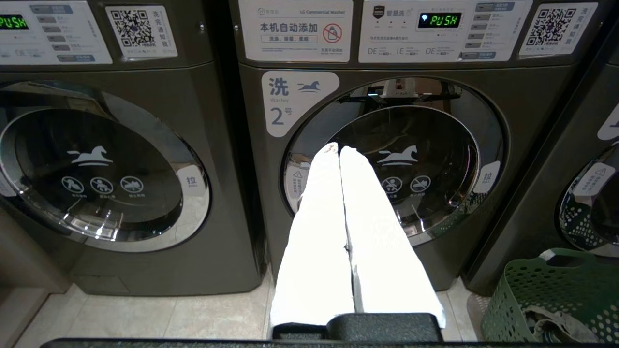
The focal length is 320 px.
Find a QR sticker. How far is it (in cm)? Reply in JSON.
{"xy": [140, 24], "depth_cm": 55.1}
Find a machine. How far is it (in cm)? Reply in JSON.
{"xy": [125, 192], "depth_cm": 82.8}
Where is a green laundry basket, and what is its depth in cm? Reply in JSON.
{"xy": [577, 290], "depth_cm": 98.5}
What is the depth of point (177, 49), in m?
0.585
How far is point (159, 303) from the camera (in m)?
1.159
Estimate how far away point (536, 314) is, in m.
0.999
